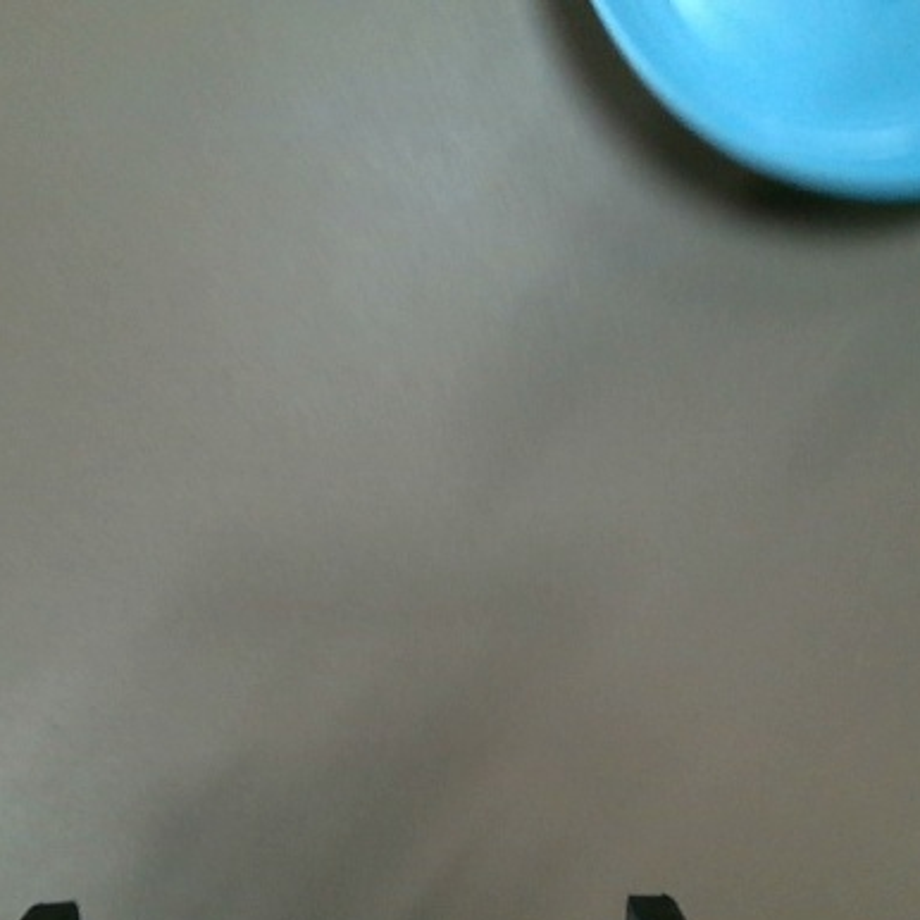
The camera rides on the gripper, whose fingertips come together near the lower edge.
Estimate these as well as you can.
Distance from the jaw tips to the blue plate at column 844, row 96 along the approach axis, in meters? Close to 0.133 m.
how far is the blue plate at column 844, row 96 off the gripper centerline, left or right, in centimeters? That's 14.1 cm to the right.
